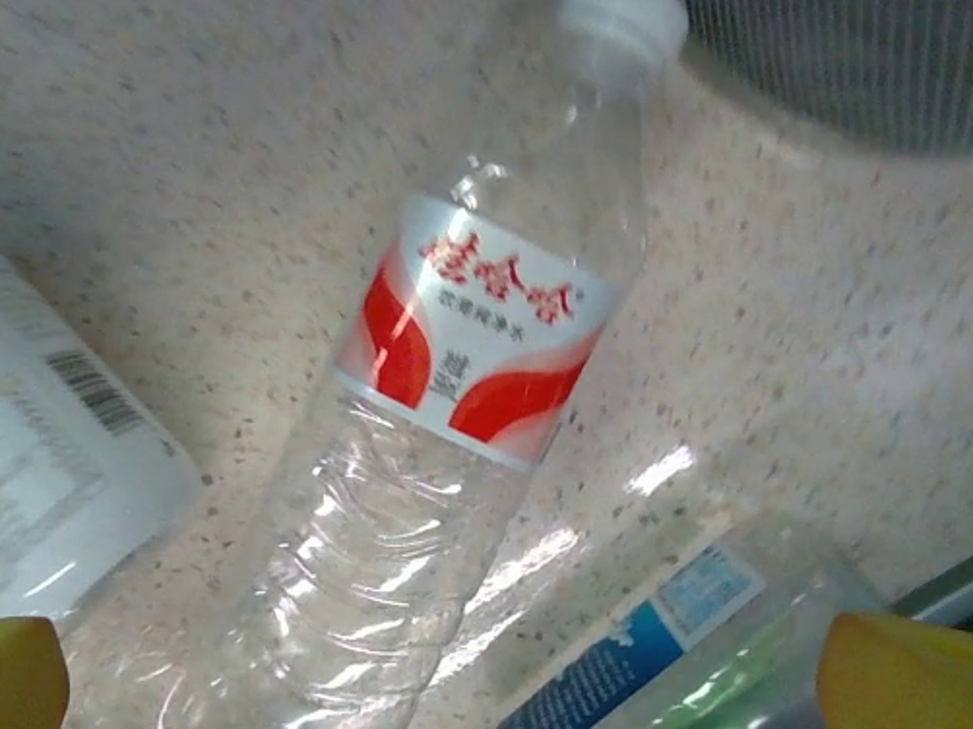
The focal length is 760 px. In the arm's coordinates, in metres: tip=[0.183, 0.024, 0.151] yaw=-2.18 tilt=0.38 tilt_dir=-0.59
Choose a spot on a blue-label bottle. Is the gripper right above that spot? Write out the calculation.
Blue-label bottle: pixel (679, 681)
Going straight down, the gripper lands at: (441, 497)
Offset right in the image ≈ 0.061 m
Offset up in the image ≈ -0.053 m
Image right, in the arm's axes = (cos(yaw), sin(yaw)) = (cos(-2.18), sin(-2.18)) = (-0.572, -0.820)
Image up, in the arm's axes = (-sin(yaw), cos(yaw)) = (0.820, -0.572)
Move = offset right * image right + offset up * image up = 0.061 * (-0.572, -0.820) + (-0.053) * (0.820, -0.572) = (-0.078, -0.020) m
New position = tip + move = (0.183, 0.024) + (-0.078, -0.020) = (0.105, 0.004) m
Distance to move = sqrt((-0.078)^2 + (-0.020)^2) = 0.081 m
Lined up (within 0.02 m)? 0.081 >= 0.02, so no
